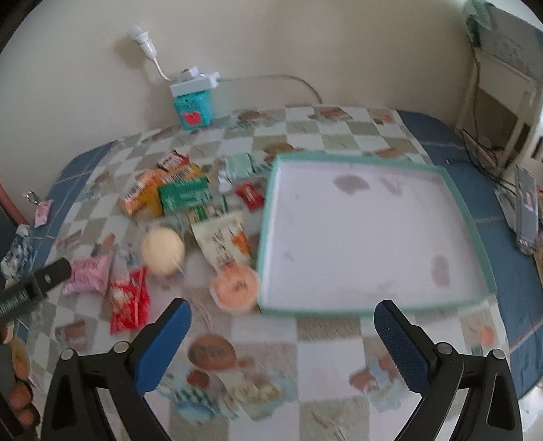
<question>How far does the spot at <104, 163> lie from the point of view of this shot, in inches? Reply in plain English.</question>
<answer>In this image, the depth of the spot at <104, 163> is roughly 18.5in.</answer>
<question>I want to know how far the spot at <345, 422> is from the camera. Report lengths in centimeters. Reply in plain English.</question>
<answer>The camera is separated from the spot at <345, 422> by 13.3cm.</answer>
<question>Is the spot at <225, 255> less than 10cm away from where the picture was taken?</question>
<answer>No.</answer>
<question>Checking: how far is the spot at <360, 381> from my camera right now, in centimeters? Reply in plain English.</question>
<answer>In camera coordinates, the spot at <360, 381> has a depth of 15.9cm.</answer>
